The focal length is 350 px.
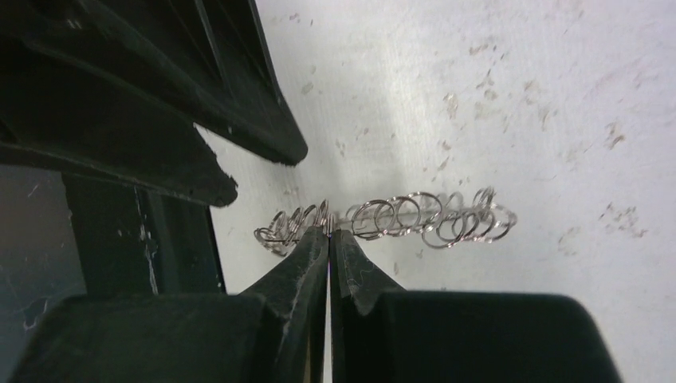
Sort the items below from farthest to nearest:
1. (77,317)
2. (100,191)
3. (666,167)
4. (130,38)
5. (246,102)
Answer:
(100,191) > (666,167) > (246,102) > (130,38) > (77,317)

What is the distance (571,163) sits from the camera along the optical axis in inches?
11.17

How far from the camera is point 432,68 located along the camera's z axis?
0.948 ft

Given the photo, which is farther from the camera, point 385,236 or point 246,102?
point 385,236

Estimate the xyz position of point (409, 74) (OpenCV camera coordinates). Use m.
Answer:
(0.062, -0.098, 0.291)

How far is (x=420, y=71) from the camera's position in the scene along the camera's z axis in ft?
0.952

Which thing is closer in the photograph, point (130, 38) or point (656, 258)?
point (130, 38)

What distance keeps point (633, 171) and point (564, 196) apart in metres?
0.057

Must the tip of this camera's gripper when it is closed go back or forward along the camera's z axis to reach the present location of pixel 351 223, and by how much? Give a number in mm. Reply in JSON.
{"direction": "forward", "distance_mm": 154}

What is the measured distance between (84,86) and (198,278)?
23.3 centimetres

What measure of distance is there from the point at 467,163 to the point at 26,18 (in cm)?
28.2

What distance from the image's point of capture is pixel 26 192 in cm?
33.0

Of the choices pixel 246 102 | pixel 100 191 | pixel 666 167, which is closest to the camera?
pixel 246 102

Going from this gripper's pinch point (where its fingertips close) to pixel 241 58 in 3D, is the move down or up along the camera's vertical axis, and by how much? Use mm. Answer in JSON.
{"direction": "up", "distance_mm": 63}

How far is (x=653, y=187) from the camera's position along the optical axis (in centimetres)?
27.9

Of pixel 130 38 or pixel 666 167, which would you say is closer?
pixel 130 38

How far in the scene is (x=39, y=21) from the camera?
0.073 metres

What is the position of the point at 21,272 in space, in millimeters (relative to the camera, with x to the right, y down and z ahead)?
(-309, 80, 336)

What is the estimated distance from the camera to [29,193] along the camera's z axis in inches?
12.98

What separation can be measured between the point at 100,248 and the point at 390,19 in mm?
336

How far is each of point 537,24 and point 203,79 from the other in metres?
0.290

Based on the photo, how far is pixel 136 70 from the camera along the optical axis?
86mm

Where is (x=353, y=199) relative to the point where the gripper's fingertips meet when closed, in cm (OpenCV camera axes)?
(1.9, -1.0, 15.3)

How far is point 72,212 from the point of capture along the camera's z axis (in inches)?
12.83

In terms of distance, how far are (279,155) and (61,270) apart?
1.101 ft

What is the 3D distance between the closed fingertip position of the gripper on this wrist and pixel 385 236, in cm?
16.0

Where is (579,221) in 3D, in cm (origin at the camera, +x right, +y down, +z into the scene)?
(20.4, 2.5, 28.6)
